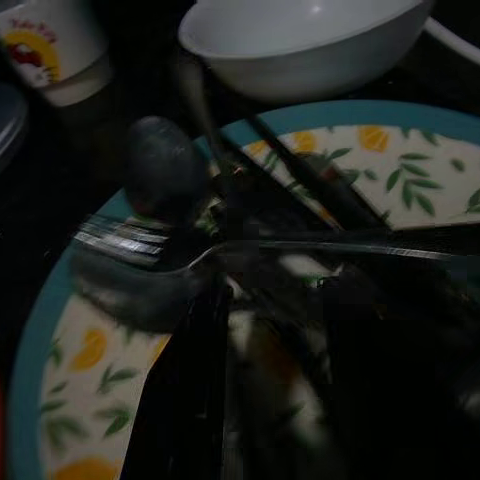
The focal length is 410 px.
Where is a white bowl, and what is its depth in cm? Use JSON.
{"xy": [270, 60], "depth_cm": 20.1}
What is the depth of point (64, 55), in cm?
32.0
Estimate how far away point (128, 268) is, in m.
0.162
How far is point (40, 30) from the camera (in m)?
0.304
